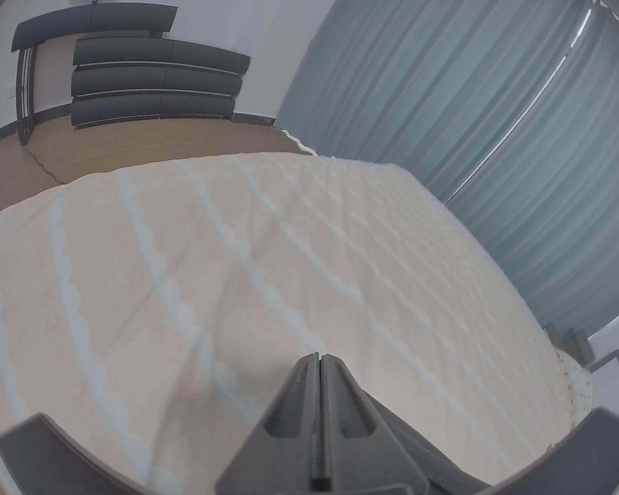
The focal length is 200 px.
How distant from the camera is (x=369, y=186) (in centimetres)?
51.2

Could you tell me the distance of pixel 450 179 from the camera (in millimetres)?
1145

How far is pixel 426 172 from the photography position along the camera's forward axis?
1.240m

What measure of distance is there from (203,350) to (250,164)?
0.868 feet

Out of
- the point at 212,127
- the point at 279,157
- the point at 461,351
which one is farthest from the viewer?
the point at 212,127

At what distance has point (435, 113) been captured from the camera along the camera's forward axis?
42.21 inches

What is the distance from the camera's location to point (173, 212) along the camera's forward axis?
183mm

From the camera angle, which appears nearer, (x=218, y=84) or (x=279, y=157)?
(x=279, y=157)

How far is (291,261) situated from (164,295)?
0.129 metres

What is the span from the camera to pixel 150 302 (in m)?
0.128

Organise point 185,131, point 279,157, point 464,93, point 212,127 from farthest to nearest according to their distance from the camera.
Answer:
point 212,127 > point 185,131 > point 464,93 > point 279,157

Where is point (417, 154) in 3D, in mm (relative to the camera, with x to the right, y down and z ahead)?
(755, -664, 1249)

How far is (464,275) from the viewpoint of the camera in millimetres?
437

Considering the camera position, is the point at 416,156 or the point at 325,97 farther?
the point at 325,97

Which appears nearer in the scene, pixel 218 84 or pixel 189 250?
pixel 189 250

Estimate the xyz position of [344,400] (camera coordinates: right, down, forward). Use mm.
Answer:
(12, 54, 60)

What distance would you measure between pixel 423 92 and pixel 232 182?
155.4cm

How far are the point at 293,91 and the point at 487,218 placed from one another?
6.451 feet

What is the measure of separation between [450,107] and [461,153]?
1.076ft

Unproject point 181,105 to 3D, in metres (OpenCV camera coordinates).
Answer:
(-0.946, -1.044, 1.157)

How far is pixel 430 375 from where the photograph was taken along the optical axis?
189 mm

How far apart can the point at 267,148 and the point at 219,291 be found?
1623mm

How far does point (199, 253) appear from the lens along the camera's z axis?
0.176 meters
